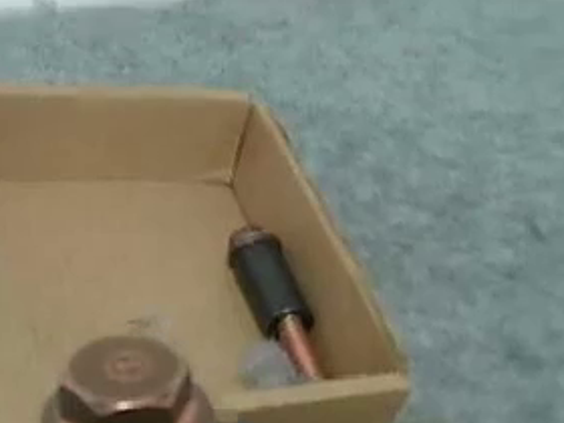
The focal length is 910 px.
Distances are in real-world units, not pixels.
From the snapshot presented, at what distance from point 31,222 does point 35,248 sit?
0.047 ft

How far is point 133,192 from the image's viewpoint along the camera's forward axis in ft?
1.171

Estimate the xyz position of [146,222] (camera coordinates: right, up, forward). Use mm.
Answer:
(-52, -4, 346)

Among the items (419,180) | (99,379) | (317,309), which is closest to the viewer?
(99,379)

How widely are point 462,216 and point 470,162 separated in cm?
4.4

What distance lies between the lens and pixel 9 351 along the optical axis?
28.1 centimetres

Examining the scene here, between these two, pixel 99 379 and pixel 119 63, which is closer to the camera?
pixel 99 379

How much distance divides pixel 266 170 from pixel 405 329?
81 millimetres

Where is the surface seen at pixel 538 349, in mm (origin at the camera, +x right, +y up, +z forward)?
(97, -53, 353)

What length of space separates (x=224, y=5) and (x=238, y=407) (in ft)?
1.109

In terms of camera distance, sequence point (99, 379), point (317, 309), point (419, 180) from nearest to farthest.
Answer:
point (99, 379) < point (317, 309) < point (419, 180)

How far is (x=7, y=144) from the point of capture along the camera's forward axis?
1.107 feet

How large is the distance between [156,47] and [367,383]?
27.9 centimetres

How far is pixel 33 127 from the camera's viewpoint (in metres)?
0.340

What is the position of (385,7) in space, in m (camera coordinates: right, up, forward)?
(0.060, 0.119, 0.555)

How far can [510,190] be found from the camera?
43.5 centimetres

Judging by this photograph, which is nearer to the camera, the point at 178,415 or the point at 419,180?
the point at 178,415

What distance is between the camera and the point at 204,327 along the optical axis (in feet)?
1.014

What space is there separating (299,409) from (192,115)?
15.3 cm

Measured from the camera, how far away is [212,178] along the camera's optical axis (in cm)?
37.1

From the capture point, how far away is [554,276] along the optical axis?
39.0cm

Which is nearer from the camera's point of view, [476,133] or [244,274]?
[244,274]

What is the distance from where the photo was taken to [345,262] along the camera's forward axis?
29.6 cm
